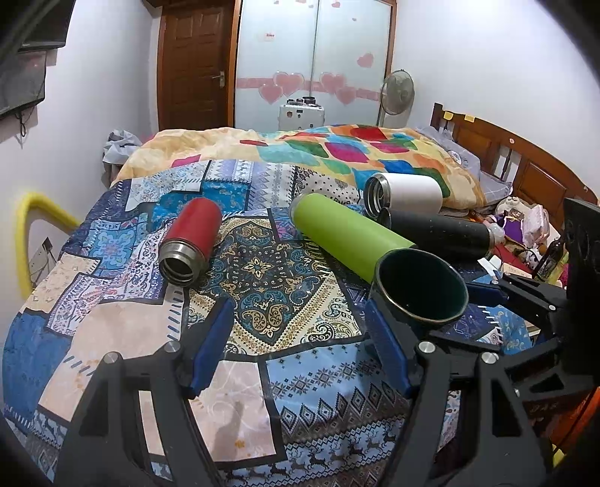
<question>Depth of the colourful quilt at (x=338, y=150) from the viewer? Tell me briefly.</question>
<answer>I'd say 80.7 cm.</answer>
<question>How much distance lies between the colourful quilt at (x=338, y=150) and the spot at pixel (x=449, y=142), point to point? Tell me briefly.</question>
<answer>They're about 87.6 cm apart.</answer>
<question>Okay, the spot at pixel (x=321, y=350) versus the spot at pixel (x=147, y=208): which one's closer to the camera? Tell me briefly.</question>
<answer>The spot at pixel (x=321, y=350) is closer to the camera.</answer>
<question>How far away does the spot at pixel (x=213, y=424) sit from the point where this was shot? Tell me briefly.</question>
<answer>11.9 cm from the camera.</answer>
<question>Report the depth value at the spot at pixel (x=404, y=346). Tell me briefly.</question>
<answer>That's 7.4 cm.</answer>
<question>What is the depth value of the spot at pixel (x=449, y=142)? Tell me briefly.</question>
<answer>It's 111.2 cm away.</answer>
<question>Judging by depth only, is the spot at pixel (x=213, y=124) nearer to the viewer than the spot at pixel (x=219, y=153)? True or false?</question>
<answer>false</answer>
